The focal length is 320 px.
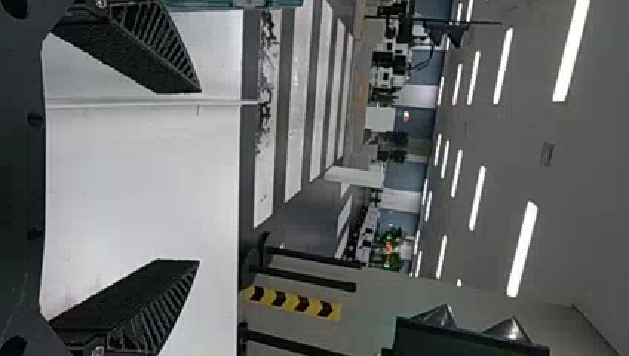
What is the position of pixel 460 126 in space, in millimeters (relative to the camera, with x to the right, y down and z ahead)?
(3907, -1334, 8586)

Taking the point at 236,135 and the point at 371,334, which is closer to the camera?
the point at 236,135

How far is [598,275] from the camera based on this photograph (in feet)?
8.061

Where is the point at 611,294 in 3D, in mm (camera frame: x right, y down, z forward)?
(2143, 852, 2304)

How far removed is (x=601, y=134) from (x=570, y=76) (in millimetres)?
947

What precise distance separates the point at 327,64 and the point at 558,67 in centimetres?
268.4

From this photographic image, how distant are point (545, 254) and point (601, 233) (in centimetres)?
89.1

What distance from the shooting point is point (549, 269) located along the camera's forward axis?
3.141 meters

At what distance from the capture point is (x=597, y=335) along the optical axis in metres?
2.346

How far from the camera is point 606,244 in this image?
2421 mm

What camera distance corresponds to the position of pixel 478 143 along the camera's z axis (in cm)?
658.4

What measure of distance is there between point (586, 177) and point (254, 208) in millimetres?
2867

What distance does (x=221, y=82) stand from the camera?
0.557 m

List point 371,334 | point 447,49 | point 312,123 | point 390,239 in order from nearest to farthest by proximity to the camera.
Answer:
point 371,334, point 312,123, point 390,239, point 447,49

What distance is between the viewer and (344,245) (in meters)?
8.942

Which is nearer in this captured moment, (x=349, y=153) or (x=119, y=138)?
(x=119, y=138)

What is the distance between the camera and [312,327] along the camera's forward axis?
2.362 m

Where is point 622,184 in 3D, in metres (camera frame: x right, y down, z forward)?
(2.263, 0.060, 2.348)

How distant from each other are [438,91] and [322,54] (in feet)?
33.539

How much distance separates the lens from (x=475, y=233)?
19.447 ft

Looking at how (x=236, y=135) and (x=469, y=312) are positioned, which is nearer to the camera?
(x=236, y=135)

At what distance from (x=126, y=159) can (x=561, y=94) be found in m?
4.229

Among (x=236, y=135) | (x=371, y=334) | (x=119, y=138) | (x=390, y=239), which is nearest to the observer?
(x=119, y=138)
